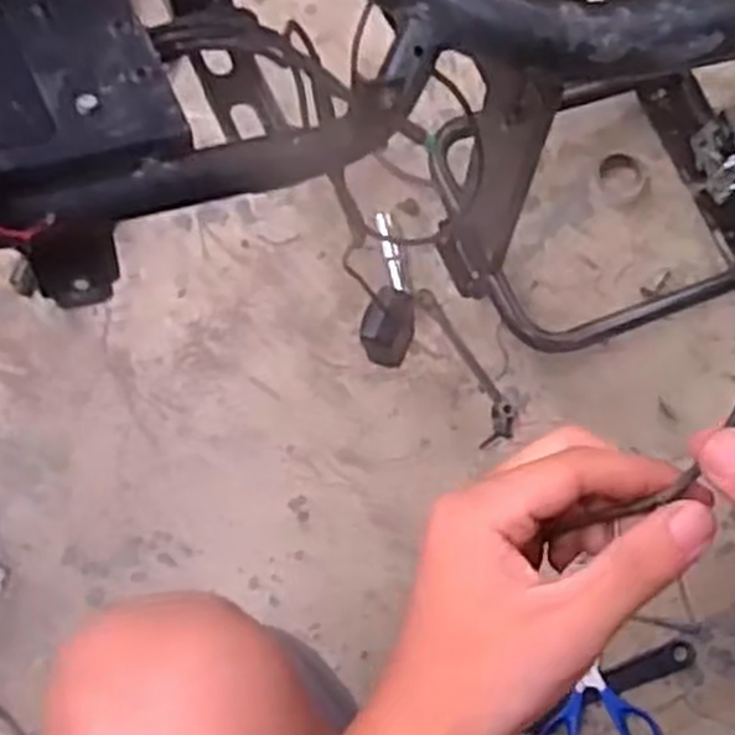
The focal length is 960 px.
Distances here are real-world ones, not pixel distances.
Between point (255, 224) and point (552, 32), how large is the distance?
0.551 metres

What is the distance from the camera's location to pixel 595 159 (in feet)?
2.939

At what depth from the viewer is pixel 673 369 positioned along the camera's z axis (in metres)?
0.838

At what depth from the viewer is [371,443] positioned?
84.0 centimetres

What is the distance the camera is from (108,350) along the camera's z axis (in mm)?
889

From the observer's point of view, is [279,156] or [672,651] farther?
[672,651]

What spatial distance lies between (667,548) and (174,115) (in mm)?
222

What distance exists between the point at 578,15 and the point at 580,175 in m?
0.511

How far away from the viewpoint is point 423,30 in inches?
15.45

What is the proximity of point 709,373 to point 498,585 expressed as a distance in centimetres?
60.8

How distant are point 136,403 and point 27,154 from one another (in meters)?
0.544

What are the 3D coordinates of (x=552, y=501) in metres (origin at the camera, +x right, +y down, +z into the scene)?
(0.059, 0.043, 0.297)

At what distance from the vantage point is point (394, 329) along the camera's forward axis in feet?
2.436

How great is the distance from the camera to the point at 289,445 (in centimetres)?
84.4

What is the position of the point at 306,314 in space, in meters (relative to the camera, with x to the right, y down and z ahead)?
(-0.048, -0.042, 0.877)

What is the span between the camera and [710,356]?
83.4 cm

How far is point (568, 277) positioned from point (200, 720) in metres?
0.599

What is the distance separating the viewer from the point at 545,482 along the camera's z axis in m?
0.298

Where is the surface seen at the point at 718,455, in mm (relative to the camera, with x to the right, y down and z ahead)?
(107, 27, 281)
